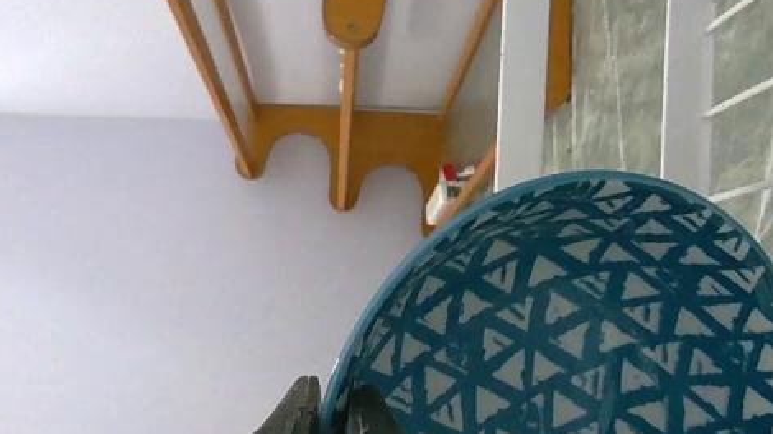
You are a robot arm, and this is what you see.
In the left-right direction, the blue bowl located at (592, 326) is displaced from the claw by 64 millimetres to the right.
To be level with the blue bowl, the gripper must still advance 26 millimetres.
